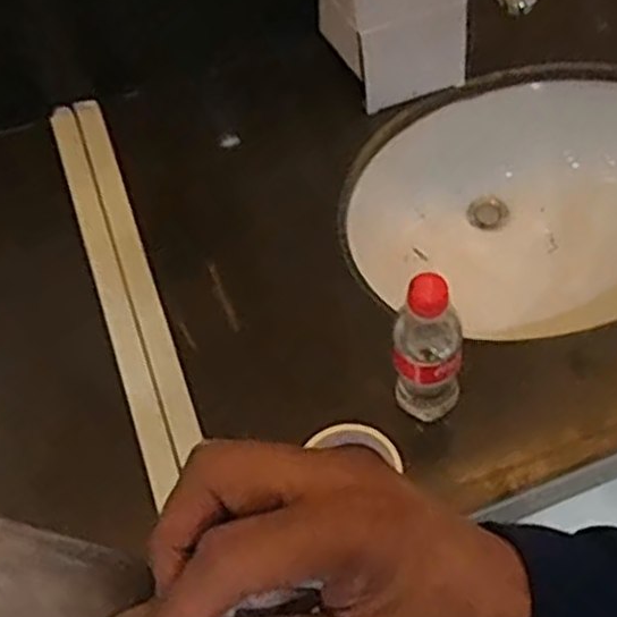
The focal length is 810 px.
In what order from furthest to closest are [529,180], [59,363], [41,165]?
[529,180]
[41,165]
[59,363]

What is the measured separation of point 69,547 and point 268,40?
80.6 centimetres

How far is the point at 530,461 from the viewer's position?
0.709 meters

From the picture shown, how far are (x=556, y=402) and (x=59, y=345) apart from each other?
1.594 ft

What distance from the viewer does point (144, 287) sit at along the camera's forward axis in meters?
0.840

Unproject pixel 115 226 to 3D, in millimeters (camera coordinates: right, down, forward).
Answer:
(-196, -84, 887)

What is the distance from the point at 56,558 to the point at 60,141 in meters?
0.754

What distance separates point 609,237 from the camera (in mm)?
999

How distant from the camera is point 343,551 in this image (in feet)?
0.798

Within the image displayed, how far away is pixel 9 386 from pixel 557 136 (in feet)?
2.234

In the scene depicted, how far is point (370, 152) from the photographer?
907 millimetres

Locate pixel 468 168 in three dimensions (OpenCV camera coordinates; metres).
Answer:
(0.212, -0.184, 1.061)

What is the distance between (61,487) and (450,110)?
25.10 inches

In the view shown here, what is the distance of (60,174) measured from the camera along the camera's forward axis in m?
0.931

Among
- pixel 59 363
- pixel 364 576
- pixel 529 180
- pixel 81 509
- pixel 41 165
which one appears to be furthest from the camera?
pixel 529 180

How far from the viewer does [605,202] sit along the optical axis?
0.995 meters

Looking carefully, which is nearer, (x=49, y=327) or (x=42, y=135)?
(x=49, y=327)

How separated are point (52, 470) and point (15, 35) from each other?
1.570 ft

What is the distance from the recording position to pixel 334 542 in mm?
243

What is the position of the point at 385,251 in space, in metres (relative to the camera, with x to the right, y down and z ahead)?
(0.099, -0.072, 1.036)

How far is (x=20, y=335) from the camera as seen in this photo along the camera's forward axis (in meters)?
0.850

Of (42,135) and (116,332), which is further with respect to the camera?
(42,135)

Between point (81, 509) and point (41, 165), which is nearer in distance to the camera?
point (81, 509)
